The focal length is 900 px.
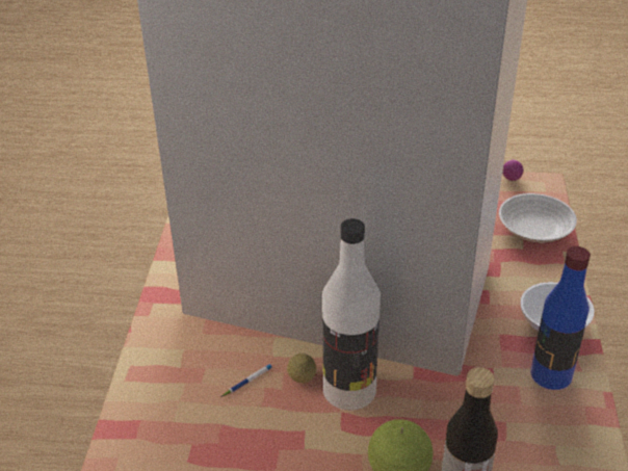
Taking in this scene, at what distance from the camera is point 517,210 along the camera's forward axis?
1605mm

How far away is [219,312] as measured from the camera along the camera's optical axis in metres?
1.396

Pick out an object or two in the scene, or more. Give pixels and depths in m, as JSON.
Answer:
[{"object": "ball", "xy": [302, 368], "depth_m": 1.283}, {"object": "bottle", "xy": [350, 324], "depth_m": 1.164}]

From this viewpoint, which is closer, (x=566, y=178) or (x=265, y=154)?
(x=265, y=154)

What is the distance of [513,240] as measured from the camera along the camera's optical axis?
61.30 inches

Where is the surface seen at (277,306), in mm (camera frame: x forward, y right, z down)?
(1347, -55, 106)

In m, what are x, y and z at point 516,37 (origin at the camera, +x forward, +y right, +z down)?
(1.143, 0.256, -0.250)

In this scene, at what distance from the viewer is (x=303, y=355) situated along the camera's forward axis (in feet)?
4.254

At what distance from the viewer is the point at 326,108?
1.104 meters

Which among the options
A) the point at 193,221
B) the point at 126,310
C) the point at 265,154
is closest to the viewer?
the point at 265,154

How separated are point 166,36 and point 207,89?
8.2 centimetres

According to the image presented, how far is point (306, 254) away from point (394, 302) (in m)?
0.141

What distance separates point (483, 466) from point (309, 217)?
393mm

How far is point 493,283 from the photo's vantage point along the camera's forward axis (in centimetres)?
147.3

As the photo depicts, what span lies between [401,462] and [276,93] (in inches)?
19.07

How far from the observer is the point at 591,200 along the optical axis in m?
2.653

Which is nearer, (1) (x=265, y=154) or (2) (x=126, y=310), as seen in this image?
(1) (x=265, y=154)

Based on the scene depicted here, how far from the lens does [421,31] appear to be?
39.47 inches
